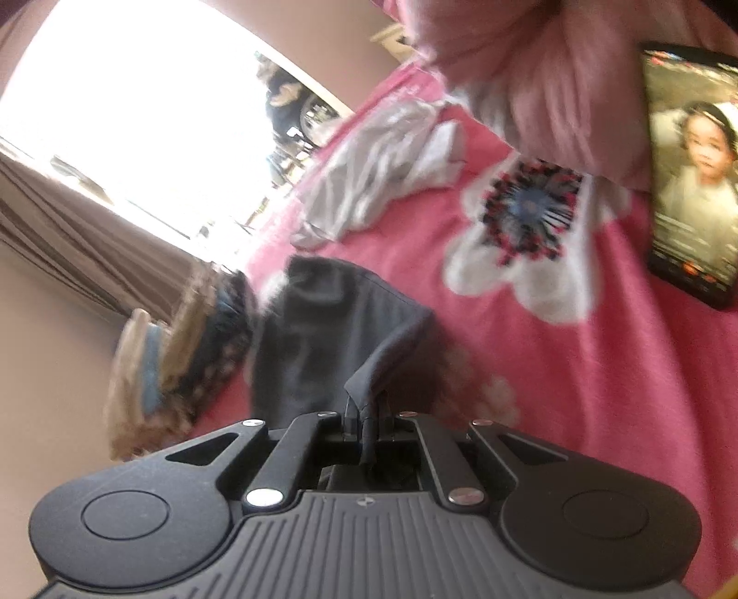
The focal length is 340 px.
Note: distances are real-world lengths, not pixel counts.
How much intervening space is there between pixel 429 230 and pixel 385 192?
0.416ft

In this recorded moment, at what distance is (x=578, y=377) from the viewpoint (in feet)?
0.63

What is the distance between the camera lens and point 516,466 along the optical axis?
0.07 m

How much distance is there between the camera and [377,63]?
146.2 centimetres

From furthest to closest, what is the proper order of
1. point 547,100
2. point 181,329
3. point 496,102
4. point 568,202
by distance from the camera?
point 181,329, point 568,202, point 496,102, point 547,100

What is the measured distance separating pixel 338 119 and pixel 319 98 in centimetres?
19.8

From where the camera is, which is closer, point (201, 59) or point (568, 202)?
point (568, 202)

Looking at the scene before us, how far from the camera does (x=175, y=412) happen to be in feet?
2.20

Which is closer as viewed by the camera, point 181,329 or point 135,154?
point 181,329

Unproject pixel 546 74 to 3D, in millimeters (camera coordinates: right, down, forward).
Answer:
(119, -161, 164)

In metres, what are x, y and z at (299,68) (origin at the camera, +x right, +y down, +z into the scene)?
(-0.356, -1.292, 1.434)

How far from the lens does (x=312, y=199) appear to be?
0.66 metres

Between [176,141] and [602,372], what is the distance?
11.863 feet

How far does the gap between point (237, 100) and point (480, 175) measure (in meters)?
3.19

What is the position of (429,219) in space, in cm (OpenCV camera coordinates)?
(7.3, -11.5, 39.4)

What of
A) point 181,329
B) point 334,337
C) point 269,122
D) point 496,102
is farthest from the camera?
point 269,122

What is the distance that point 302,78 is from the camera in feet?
5.15

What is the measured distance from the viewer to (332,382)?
0.36 metres

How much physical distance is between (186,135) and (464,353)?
3.49 metres

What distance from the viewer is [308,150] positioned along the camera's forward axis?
221.0 centimetres

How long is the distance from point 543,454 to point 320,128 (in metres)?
2.25

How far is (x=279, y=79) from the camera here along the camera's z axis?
1.71 meters

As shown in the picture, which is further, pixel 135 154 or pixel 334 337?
pixel 135 154
